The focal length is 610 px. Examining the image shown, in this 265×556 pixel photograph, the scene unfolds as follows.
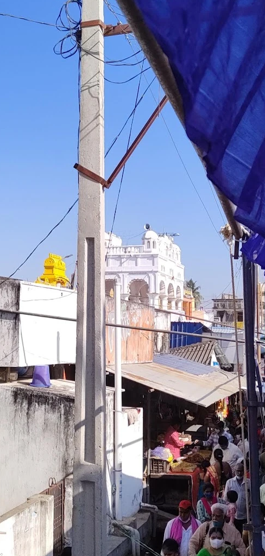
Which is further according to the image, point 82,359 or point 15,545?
point 15,545

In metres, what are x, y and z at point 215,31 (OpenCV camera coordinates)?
(0.20, -0.60, 1.49)

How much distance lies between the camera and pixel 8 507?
33.4 ft

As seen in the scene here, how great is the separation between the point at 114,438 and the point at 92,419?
4.84 m

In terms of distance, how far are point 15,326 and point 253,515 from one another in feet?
29.2

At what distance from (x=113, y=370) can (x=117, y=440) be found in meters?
2.41

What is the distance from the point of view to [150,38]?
62.4 inches

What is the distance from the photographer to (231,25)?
153cm

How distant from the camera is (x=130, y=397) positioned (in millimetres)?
14814

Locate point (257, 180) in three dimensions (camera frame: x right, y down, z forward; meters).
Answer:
(0.41, -0.32, 1.99)

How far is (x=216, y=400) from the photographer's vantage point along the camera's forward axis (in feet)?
44.6

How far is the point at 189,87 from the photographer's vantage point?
4.96 feet

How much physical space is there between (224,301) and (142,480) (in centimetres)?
3257

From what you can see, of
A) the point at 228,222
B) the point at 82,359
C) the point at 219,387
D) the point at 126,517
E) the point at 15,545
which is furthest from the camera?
the point at 219,387

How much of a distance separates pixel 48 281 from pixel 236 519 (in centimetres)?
916

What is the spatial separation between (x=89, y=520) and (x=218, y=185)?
14.0ft

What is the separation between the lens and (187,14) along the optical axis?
1392 millimetres

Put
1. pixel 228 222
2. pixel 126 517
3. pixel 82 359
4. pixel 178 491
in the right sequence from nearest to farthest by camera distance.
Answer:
1. pixel 228 222
2. pixel 82 359
3. pixel 126 517
4. pixel 178 491

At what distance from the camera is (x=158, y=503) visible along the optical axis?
40.4 feet

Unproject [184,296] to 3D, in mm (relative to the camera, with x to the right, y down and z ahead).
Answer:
(3981, 1403, 46875)

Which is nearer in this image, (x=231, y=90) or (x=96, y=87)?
(x=231, y=90)

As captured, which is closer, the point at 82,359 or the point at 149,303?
the point at 82,359

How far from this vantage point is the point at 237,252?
4065mm
